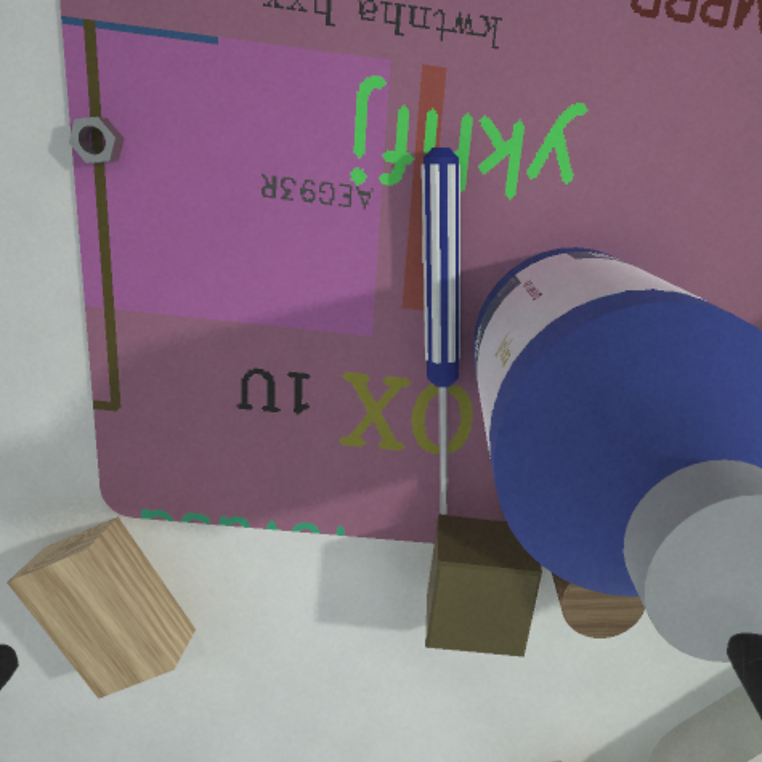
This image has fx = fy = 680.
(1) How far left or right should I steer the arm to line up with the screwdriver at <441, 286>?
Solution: 0.006 m to the right
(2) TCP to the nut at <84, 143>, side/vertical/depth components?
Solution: 0.108 m to the left, 0.062 m up and 0.171 m forward
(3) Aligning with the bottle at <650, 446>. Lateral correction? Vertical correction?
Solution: 0.044 m to the right and 0.008 m up
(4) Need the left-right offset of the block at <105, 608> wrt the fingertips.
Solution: 0.122 m to the left
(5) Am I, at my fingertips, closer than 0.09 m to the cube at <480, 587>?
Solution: Nope
